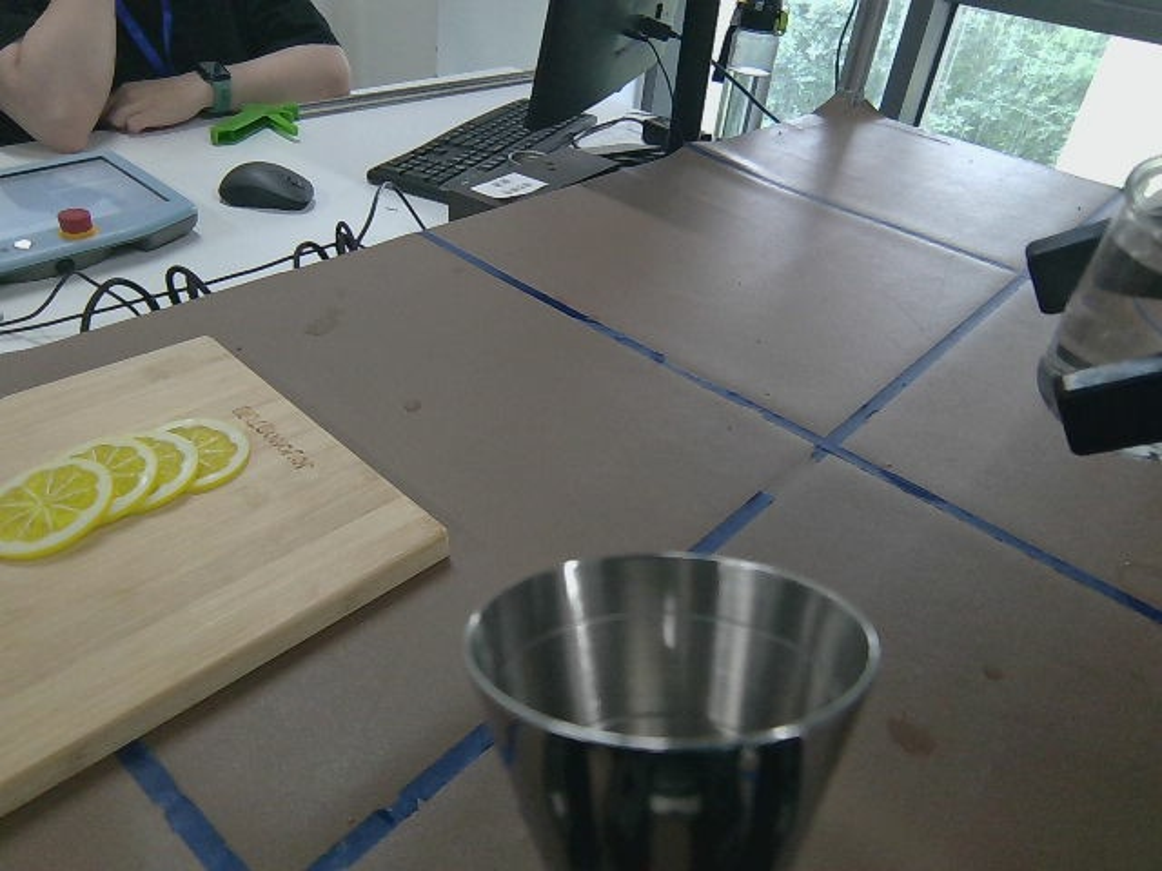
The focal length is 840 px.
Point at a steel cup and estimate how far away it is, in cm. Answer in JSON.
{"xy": [672, 694], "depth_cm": 18.9}
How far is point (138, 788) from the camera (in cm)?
31.0
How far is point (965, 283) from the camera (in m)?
0.766
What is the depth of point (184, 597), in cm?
36.2
